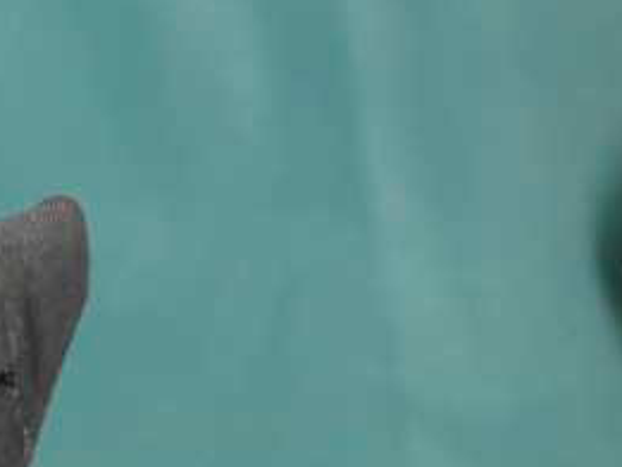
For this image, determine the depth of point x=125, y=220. About 38cm from the camera.
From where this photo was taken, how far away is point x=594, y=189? The camera is 39cm from point x=594, y=189.
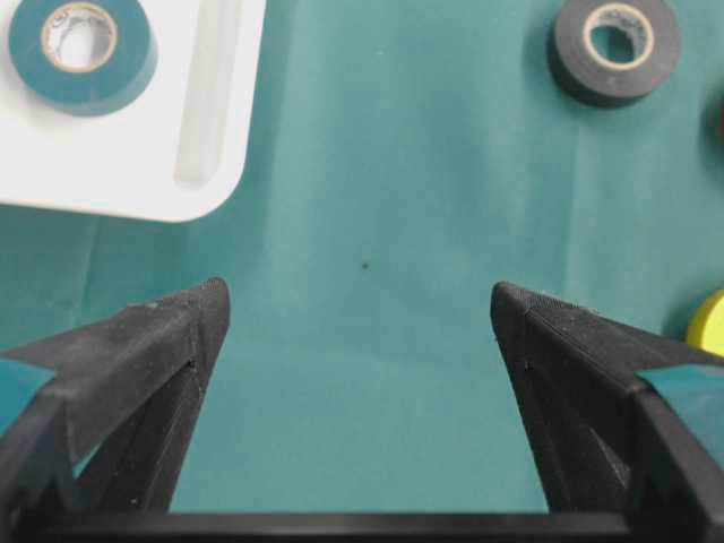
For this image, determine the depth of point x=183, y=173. About 38cm from the camera.
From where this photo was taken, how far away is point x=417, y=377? The camera is 37cm from point x=417, y=377.
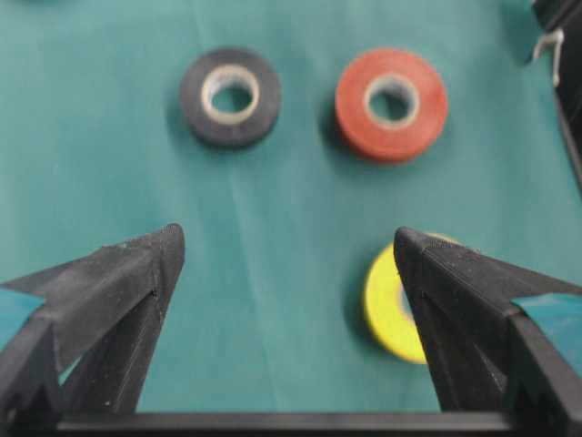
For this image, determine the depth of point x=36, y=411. About 9cm from the camera.
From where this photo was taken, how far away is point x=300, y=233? The camera is 38cm from point x=300, y=233.
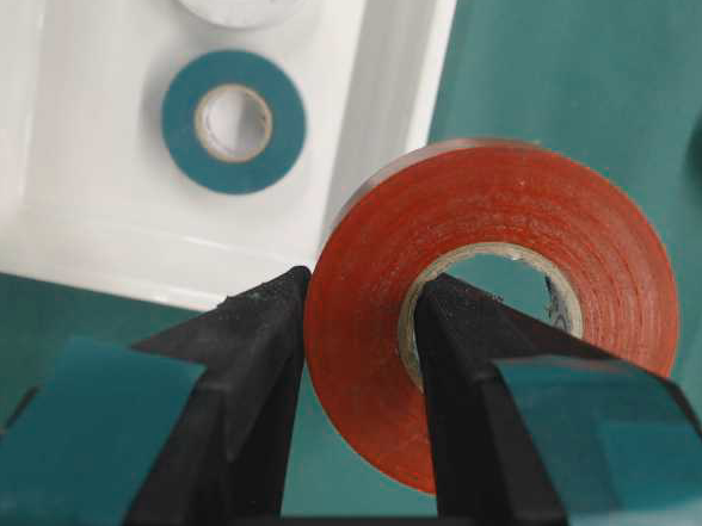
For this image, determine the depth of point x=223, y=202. About 40cm from the camera.
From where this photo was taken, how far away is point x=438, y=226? The camera is 14cm from point x=438, y=226.
